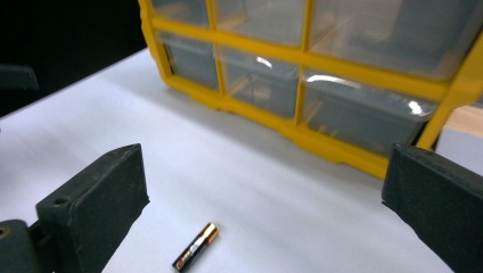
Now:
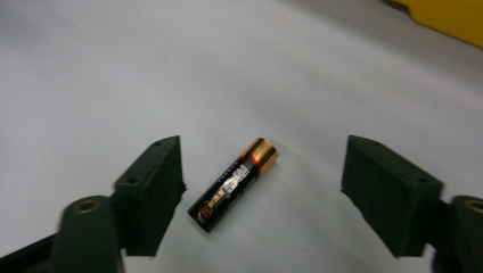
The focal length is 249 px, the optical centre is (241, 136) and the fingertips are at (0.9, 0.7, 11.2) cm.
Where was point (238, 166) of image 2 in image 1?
[197, 238]
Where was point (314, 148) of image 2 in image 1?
[240, 225]
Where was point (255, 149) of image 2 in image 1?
[206, 229]
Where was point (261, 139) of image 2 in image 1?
[209, 223]
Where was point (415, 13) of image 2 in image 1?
[297, 142]
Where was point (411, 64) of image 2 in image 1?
[295, 172]
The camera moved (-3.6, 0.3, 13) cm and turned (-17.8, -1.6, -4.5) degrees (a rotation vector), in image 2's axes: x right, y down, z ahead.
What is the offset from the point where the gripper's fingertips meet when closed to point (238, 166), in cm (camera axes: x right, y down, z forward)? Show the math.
Match in image 1: (197, 238)
Lens distortion: small
With the camera's turn undone = (197, 238) rotated by (17.8, 1.6, 4.5) degrees = (203, 152)
Disparity in x = 203 − 238 = -35 px
Pixels from centre = 203 − 241 = -38 px
Depth = (focal length × move right − pixels from centre × move ahead) / disparity = (249 × (-3.6) − (-38) × 13) / (-35) = (-896.4 − (-494)) / (-35) = -402.4 / (-35) = 11.5 cm
Right of the camera = (x − centre x) × depth / focal length = (238 − 241) × 11.5 / 249 = -0.1 cm
Down from the camera = (y − centre y) × depth / focal length = (166 − 136) × 11.5 / 249 = 1.4 cm
Offset = (right, down, depth) − fingertips = (-0.1, 1.4, 11.5) − (0.9, 0.7, 11.2) = (-1.0, 0.7, 0.3) cm
Is that point where the fingertips would close? yes
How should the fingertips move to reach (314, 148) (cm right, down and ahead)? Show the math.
Match in image 1: (240, 225)
Lens distortion: small
With the camera's turn undone = (240, 225) rotated by (17.8, 1.6, 4.5) degrees = (243, 144)
Disparity in x = 243 − 314 = -71 px
Pixels from centre = 243 − 241 = 2 px
Depth = (focal length × move right − pixels from centre × move ahead) / disparity = (249 × (-3.6) − 2 × 13) / (-71) = (-896.4 − 26) / (-71) = -922.4 / (-71) = 13.0 cm
Right of the camera = (x − centre x) × depth / focal length = (314 − 241) × 13.0 / 249 = 3.8 cm
Down from the camera = (y − centre y) × depth / focal length = (148 − 136) × 13.0 / 249 = 0.6 cm
Offset = (right, down, depth) − fingertips = (3.8, 0.6, 13.0) − (0.9, 0.7, 11.2) = (2.9, -0.1, 1.8) cm
Is that point where the fingertips would close? no
